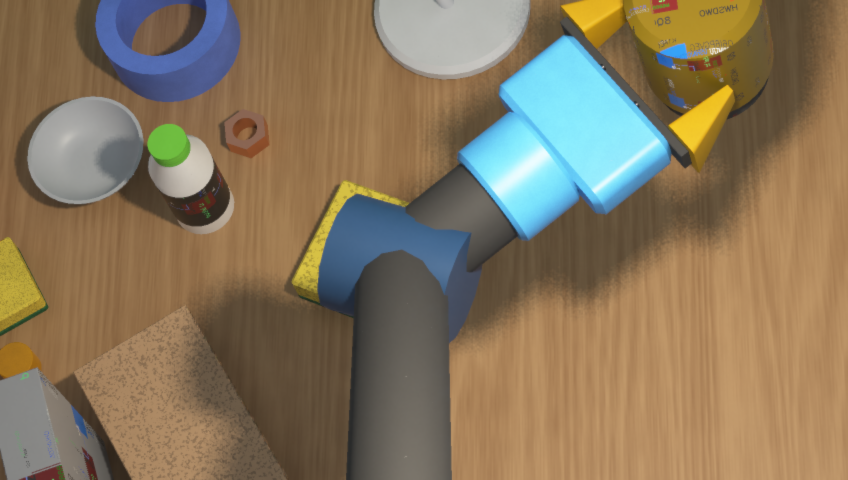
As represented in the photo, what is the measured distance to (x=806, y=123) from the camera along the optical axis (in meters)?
1.654

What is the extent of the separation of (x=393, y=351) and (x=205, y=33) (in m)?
0.578

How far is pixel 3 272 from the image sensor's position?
5.509 feet

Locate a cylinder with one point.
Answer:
(17, 359)

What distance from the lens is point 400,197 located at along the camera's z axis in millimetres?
1681

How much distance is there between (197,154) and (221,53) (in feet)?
0.460

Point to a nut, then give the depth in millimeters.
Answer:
[243, 123], 1719 millimeters

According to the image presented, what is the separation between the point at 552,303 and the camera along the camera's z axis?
1.625 meters

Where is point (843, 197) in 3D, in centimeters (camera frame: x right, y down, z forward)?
(32.0, -3.2, 162.4)

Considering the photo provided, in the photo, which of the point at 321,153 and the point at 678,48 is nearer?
the point at 678,48

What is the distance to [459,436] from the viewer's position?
1592 mm

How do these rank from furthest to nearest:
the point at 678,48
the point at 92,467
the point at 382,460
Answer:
the point at 92,467 > the point at 678,48 > the point at 382,460

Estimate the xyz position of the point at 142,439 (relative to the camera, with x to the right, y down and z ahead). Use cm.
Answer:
(-20.9, 14.8, 158.4)

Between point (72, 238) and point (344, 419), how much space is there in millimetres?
279

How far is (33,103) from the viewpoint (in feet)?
5.797

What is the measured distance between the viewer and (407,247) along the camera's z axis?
4.257 feet

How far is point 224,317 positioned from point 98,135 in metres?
0.199

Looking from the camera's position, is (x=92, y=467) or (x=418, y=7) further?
(x=418, y=7)

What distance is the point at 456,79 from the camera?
5.630 ft
